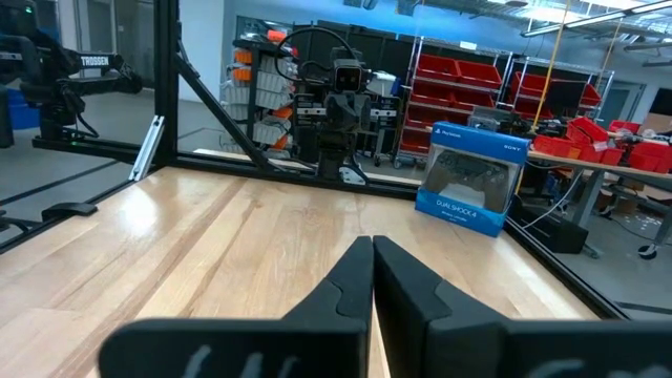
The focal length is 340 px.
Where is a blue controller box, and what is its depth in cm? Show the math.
Pixel: (477, 159)
Endpoints: (460, 224), (482, 130)
Size in pixels = √((482 − 460)² + (224 − 130)²) = 97 px
Actual size ≈ 17.9 cm
Depth = focal length × actual size / size in pixels = 340 × 17.9 / 97 = 62.7 cm
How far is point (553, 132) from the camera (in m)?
2.696
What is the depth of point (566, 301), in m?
0.448
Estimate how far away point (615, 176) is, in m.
3.310
